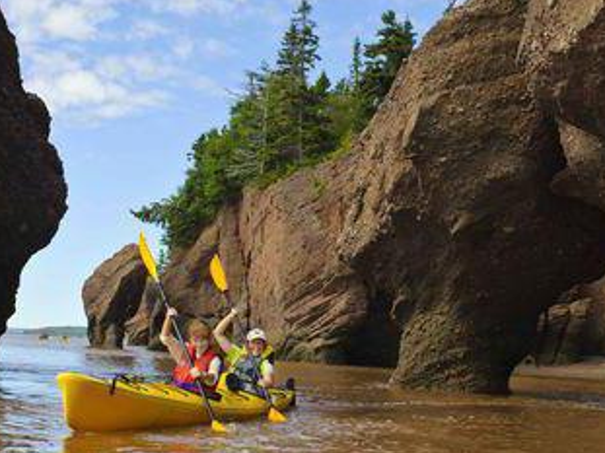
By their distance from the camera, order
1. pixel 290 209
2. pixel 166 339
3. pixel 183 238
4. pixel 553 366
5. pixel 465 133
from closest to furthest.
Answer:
pixel 166 339 → pixel 465 133 → pixel 553 366 → pixel 290 209 → pixel 183 238

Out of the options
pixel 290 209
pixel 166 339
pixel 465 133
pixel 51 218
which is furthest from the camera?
pixel 290 209

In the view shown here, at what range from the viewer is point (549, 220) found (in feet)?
64.8

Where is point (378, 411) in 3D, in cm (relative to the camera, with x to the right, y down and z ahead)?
(118, 289, 1561)

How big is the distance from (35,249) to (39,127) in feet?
9.61

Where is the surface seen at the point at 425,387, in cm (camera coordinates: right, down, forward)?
(259, 342, 2121)

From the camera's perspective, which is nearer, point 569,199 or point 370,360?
point 569,199

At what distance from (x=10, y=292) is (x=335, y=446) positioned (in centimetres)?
1532

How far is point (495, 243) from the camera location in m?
20.1

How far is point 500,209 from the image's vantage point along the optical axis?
19.6 m

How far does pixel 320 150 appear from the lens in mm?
54109

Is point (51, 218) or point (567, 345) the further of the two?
point (567, 345)

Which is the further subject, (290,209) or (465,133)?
(290,209)

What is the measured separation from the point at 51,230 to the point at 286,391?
32.6 feet

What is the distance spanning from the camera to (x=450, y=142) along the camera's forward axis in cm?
1956

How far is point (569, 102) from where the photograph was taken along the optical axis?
15.6 metres

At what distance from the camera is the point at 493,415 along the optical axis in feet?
51.1

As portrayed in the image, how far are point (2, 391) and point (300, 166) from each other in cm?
3593

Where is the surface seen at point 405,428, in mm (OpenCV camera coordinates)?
(1327, 2607, 12890)

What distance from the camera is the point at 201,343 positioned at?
45.7 feet

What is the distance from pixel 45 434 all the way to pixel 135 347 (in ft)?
175

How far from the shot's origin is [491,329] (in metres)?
21.2

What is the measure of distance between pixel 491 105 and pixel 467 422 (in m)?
7.50
